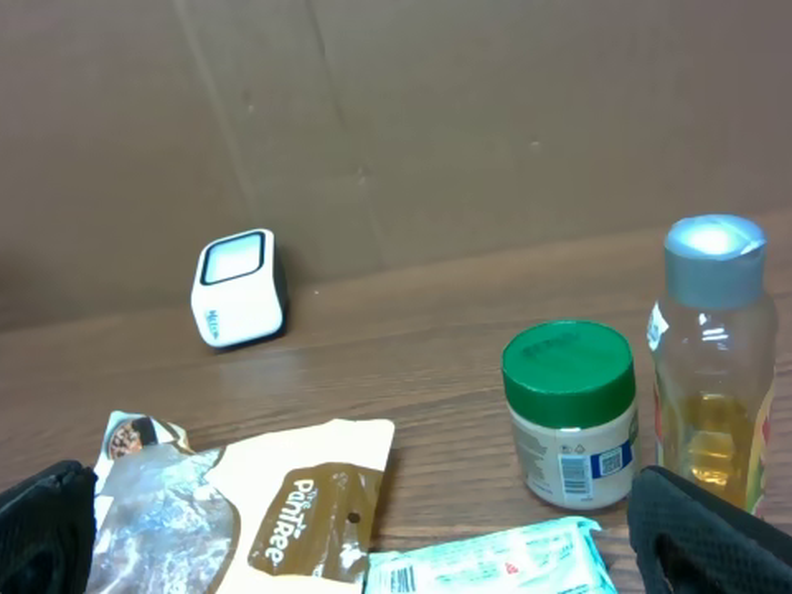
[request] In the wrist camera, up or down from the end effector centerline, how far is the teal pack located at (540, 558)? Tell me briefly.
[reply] Estimate: 144mm down.
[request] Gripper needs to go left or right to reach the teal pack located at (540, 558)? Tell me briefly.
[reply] Hmm, right.
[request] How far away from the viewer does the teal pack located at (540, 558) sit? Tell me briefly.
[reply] Somewhere near 249mm.
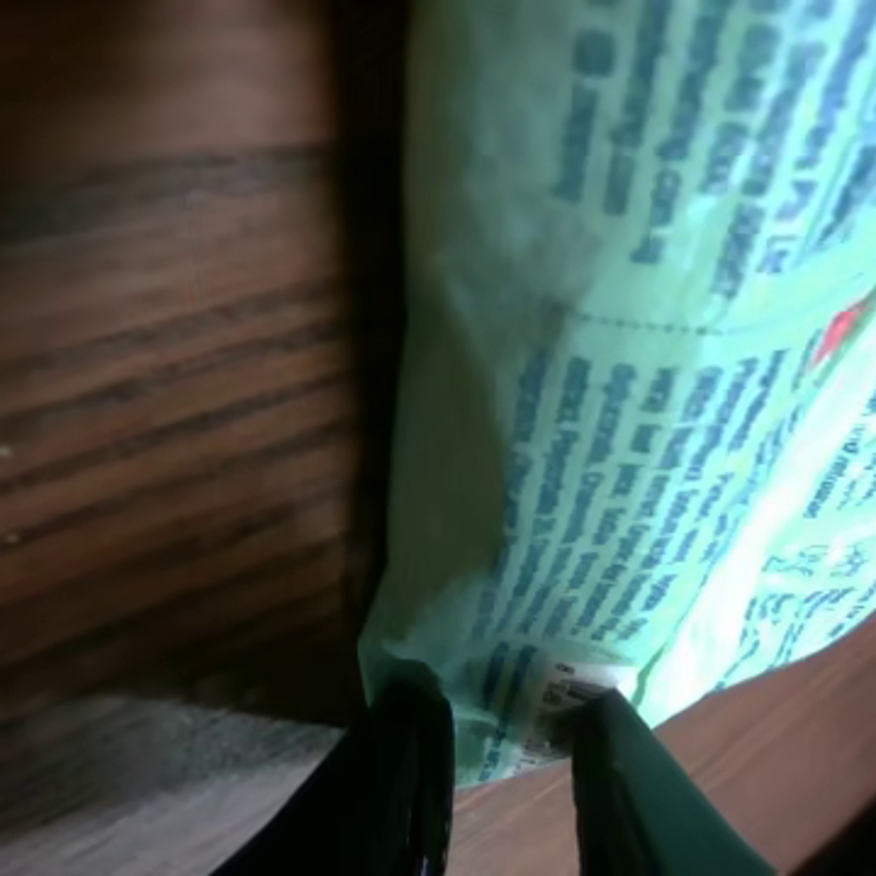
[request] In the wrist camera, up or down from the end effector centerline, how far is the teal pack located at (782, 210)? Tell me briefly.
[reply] Estimate: 63mm up.
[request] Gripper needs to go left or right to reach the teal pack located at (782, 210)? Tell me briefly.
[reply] Hmm, right.
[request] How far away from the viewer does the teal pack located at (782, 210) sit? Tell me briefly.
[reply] Somewhere near 51mm.
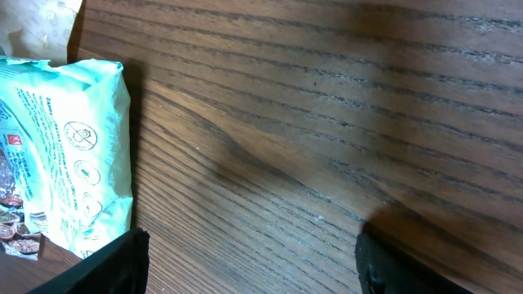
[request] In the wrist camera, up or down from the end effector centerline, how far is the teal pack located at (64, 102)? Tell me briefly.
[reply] Estimate: 44mm up.
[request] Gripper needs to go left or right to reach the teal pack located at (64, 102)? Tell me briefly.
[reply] Hmm, left.
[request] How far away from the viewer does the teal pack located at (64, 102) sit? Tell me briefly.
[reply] Somewhere near 101mm.
